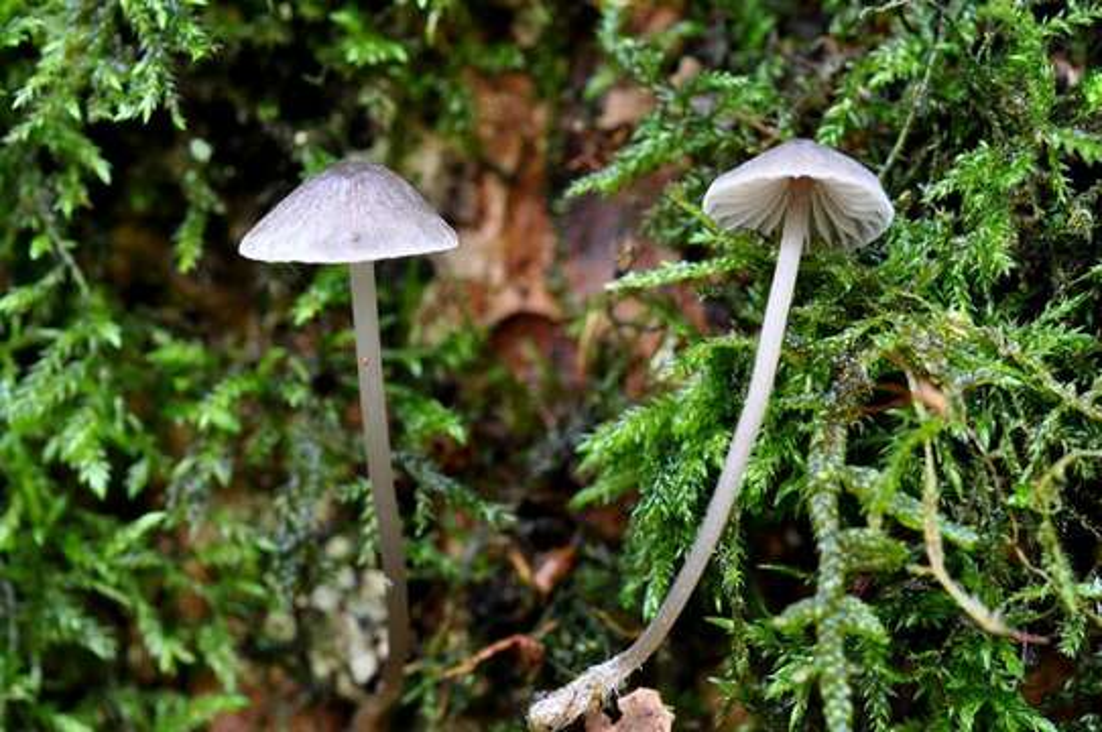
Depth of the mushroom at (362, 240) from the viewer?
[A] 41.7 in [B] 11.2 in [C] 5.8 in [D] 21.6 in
[C] 5.8 in

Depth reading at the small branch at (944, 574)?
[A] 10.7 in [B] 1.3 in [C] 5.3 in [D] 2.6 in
[C] 5.3 in

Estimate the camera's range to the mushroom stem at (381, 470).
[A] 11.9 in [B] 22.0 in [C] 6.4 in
[C] 6.4 in

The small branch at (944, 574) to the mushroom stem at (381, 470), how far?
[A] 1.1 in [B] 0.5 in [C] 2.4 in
[C] 2.4 in

